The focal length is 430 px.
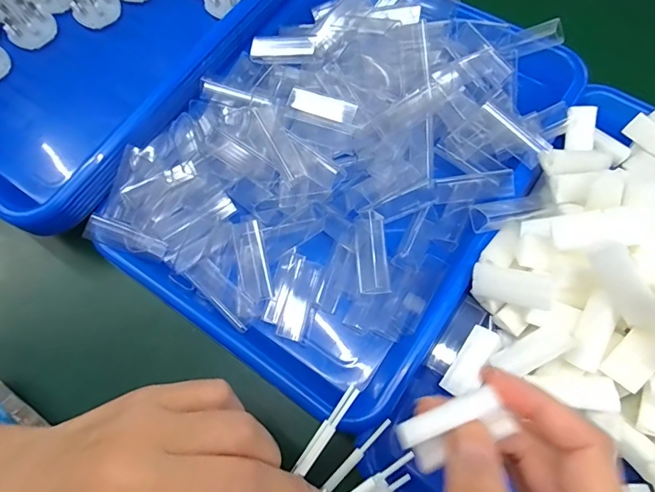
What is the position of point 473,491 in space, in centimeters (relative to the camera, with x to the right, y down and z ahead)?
(5.5, 9.3, 16.7)

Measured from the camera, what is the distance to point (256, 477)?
0.569ft

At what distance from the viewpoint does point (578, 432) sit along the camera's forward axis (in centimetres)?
17.0

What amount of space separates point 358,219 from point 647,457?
212mm

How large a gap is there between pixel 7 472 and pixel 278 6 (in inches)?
14.36

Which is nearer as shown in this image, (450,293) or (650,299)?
(650,299)

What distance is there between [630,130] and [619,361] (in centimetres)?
17.7

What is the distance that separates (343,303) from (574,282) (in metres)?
0.144

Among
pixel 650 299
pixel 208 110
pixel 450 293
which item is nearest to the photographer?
pixel 650 299

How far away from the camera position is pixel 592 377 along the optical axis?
249mm

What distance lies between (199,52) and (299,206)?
14.3 cm

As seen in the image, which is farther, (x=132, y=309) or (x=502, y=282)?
(x=132, y=309)

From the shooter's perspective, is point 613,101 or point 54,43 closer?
point 613,101

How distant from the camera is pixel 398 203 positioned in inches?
12.71

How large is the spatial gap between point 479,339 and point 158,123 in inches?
10.87

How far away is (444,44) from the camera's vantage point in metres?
0.338

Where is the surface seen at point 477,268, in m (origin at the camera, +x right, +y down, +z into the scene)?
(0.094, 0.014, 0.272)

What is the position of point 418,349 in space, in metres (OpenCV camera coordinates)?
(0.057, 0.065, 0.275)

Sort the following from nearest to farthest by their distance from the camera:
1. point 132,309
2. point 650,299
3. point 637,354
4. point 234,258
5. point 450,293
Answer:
point 650,299 → point 637,354 → point 450,293 → point 234,258 → point 132,309

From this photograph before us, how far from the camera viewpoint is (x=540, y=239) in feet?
0.853

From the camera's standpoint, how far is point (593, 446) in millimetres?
167

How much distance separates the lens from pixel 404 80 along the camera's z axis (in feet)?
1.065

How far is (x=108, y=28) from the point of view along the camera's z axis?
37.9 centimetres
